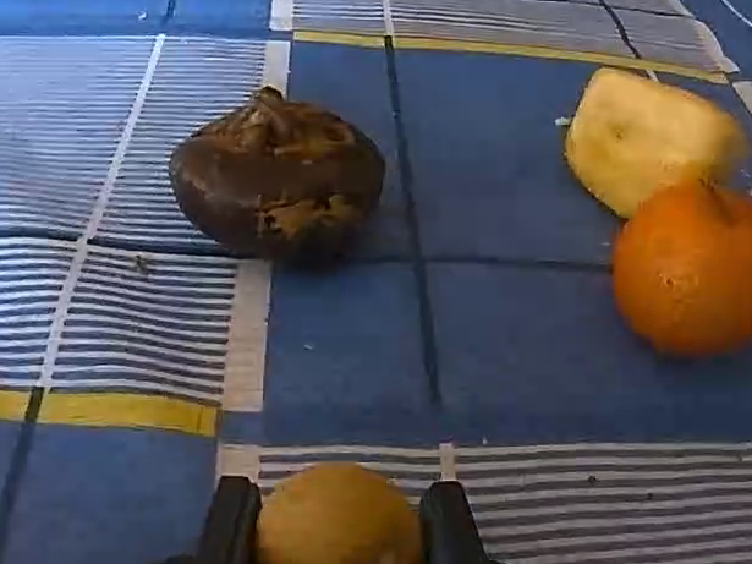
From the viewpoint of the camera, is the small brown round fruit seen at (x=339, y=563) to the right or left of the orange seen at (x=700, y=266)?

Left.

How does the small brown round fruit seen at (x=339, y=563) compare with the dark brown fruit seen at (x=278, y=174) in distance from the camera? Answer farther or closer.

Closer.

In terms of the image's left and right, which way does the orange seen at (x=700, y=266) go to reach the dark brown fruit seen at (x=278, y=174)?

Left.

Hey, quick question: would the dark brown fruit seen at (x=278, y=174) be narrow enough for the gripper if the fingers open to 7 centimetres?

Yes.

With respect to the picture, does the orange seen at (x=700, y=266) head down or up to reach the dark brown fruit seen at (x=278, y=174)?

Up.

